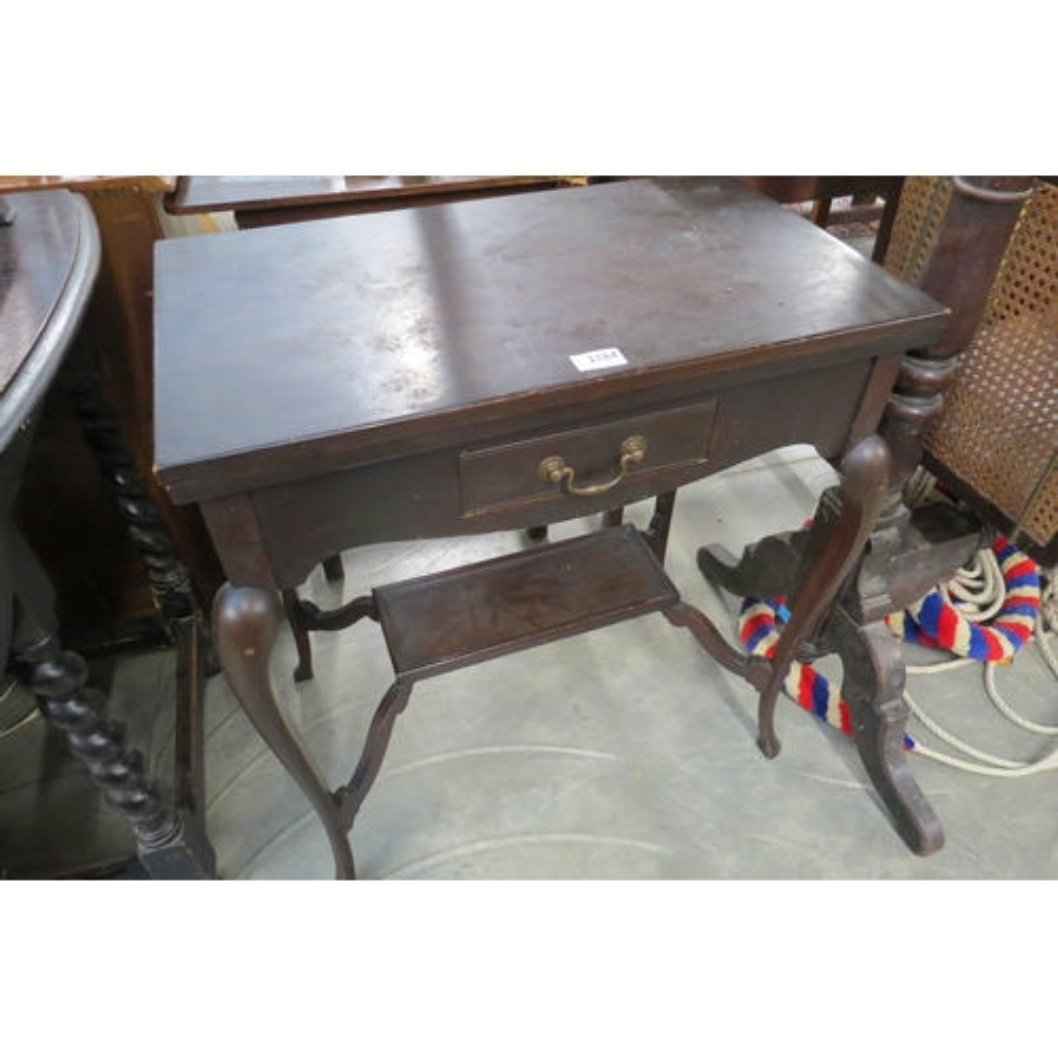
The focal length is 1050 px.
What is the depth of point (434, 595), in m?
1.189
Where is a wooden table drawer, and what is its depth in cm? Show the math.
Location: (585, 458)
Opposite edges: (460, 485), (712, 426)
Apparent span = √((712 - 460)² + (485 - 426)²) = 259 px
Real span ≈ 21.4 cm
Depth = focal length × real span / apparent span = 1050 × 21.4 / 259 = 86.8 cm
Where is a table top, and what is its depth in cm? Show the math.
Location: (491, 312)
Opposite edges: (161, 356), (929, 299)
Apparent span = √((929 - 161)² + (356 - 299)²) = 770 px
Real span ≈ 65.4 cm
Depth = focal length × real span / apparent span = 1050 × 65.4 / 770 = 89.2 cm
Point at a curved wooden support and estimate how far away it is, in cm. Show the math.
Location: (830, 566)
Opposite edges: (758, 743), (881, 439)
Apparent span = √((881 - 758)² + (743 - 439)²) = 328 px
Real span ≈ 32.0 cm
Depth = focal length × real span / apparent span = 1050 × 32.0 / 328 = 102.4 cm
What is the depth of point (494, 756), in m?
1.330
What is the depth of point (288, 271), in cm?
94.7
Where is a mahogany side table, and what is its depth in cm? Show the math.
Location: (525, 426)
Opposite edges: (157, 439), (932, 400)
Apparent span = √((932 - 157)² + (439 - 400)²) = 776 px
Real span ≈ 65.4 cm
Depth = focal length × real span / apparent span = 1050 × 65.4 / 776 = 88.5 cm
